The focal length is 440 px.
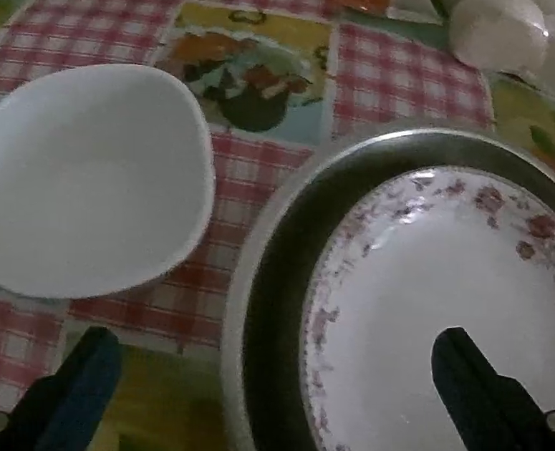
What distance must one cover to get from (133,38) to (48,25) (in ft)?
0.238

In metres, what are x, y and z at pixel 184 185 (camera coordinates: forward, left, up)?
(0.189, 0.041, 0.018)

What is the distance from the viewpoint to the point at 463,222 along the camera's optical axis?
21.5 cm

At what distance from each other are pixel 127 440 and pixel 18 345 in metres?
0.073

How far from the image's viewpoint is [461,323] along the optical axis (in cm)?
20.3

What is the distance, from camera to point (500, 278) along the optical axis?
0.213 m

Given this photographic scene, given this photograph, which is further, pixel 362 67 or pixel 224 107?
pixel 362 67

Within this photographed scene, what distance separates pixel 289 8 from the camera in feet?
1.027

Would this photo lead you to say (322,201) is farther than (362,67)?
No

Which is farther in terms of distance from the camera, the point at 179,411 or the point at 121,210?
the point at 121,210

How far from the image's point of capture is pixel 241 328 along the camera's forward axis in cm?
15.1

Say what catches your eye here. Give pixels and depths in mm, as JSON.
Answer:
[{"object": "white squarish bowl", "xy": [89, 174], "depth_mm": 225}]

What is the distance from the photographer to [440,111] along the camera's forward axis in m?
0.290

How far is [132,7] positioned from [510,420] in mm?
337

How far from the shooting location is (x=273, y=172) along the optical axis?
9.92 inches

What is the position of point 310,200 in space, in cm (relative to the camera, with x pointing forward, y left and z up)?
(17.9, -1.3, 1.0)

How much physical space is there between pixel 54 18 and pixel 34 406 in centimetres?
30.2

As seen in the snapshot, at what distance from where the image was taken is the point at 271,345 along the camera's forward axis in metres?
0.153
